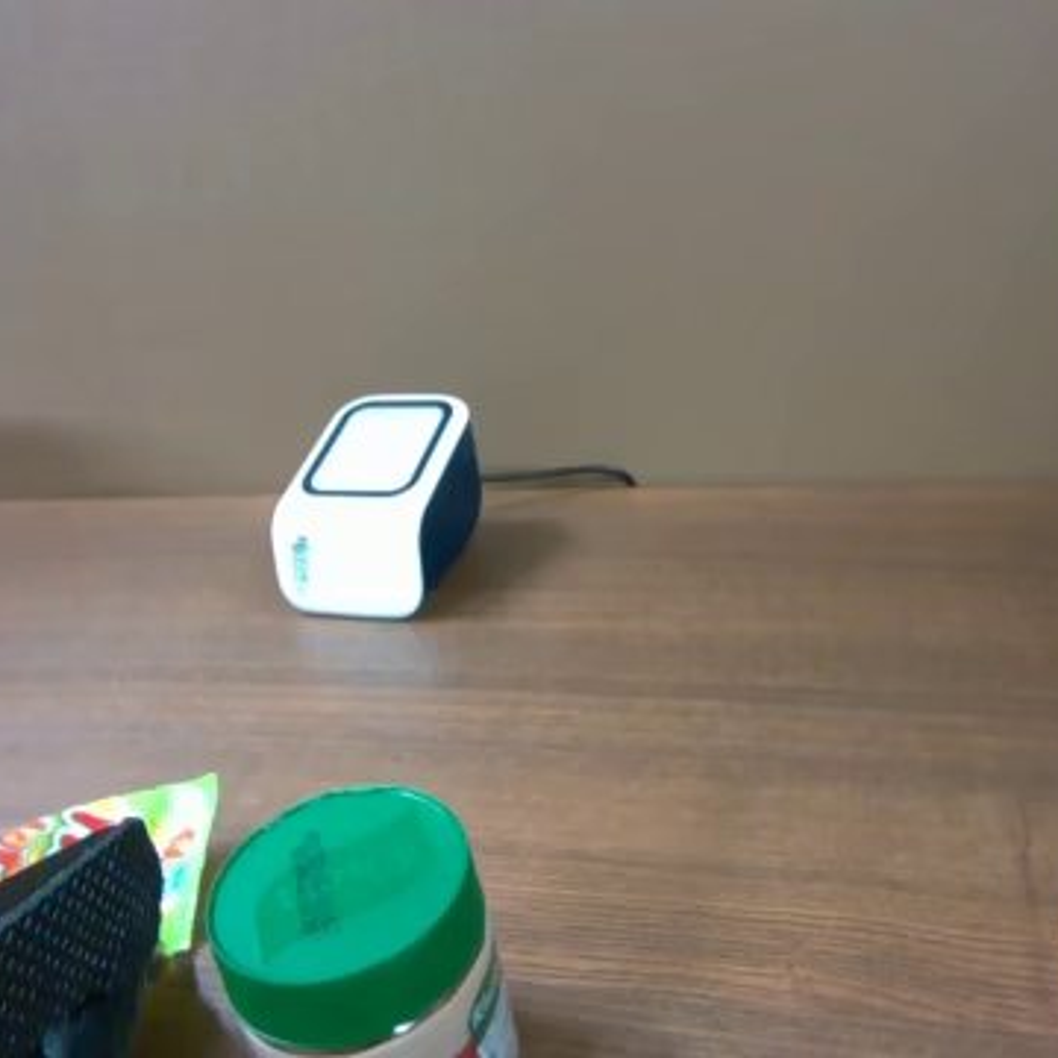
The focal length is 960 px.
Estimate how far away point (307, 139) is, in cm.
58.4
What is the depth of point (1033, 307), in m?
0.56
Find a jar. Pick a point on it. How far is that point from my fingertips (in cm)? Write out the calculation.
Where the fingertips would meet: pixel (615, 875), depth ≈ 9.5 cm
Jar: pixel (348, 912), depth ≈ 22.4 cm
Forward = object depth - fingertip depth = 22.4 - 9.5 = 12.9 cm
Right of the fingertips ≈ -6.3 cm
Down from the fingertips ≈ 5.6 cm
Distance = sqrt(forward^2 + right^2 + down^2) = sqrt(12.9^2 + (-6.3)^2 + 5.6^2) = 15.4 cm
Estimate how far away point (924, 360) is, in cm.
58.2
